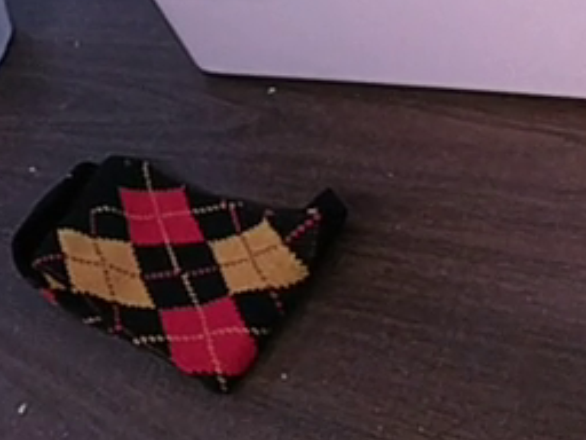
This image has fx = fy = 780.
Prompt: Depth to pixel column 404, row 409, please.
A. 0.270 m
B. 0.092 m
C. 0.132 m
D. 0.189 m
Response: A. 0.270 m

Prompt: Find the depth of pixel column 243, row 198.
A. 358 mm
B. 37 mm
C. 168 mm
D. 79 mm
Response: A. 358 mm

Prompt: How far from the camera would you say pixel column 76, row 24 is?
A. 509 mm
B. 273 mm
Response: A. 509 mm

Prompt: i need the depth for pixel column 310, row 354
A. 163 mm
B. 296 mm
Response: B. 296 mm

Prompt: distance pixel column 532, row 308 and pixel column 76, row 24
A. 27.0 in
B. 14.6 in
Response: B. 14.6 in

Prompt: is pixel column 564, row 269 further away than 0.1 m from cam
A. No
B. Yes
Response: B. Yes

